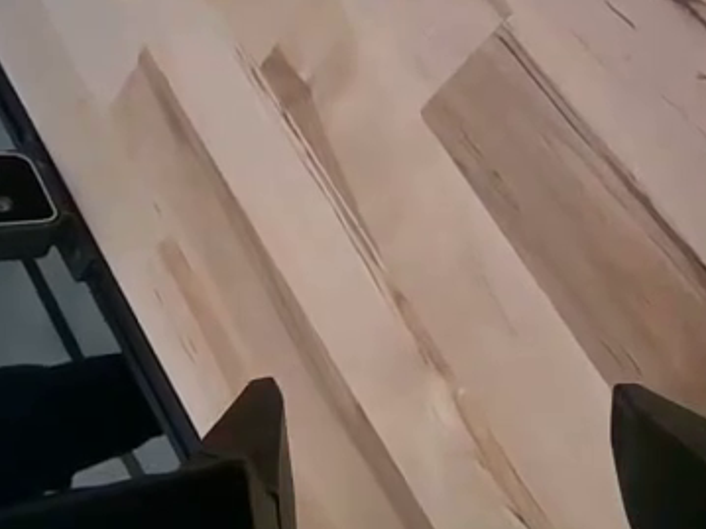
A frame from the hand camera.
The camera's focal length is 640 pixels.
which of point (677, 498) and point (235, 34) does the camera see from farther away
point (235, 34)
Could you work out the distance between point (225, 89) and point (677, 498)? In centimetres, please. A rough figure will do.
24
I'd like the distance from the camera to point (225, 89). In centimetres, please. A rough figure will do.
27
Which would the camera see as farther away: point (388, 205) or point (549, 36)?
point (388, 205)
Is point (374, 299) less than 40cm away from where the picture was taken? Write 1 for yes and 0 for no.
1
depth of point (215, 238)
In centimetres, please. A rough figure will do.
29
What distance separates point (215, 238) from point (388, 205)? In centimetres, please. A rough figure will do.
9
